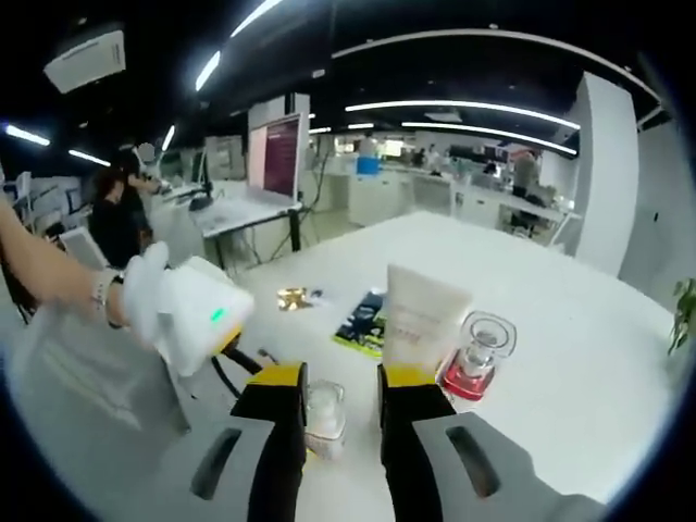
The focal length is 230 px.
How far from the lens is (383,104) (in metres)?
4.390

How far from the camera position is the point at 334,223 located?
332.1cm

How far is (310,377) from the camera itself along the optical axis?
0.899ft

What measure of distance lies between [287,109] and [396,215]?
7.026ft

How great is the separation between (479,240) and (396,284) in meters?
0.768

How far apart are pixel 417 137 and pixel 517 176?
2.737 meters

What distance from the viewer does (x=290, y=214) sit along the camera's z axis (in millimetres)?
563

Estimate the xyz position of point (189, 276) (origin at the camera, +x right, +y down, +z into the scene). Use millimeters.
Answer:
(-85, 8, 107)

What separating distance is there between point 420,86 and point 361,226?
127.31 inches

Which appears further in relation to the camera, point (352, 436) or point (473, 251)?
point (473, 251)

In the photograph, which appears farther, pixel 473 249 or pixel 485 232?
pixel 485 232

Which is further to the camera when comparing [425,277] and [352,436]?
[352,436]

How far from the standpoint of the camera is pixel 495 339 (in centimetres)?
11.4

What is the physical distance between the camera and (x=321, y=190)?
368.3 cm

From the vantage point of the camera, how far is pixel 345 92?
4288 mm

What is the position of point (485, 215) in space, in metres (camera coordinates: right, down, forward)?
(1.392, -0.460, 1.938)

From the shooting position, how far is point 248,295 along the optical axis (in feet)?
0.411
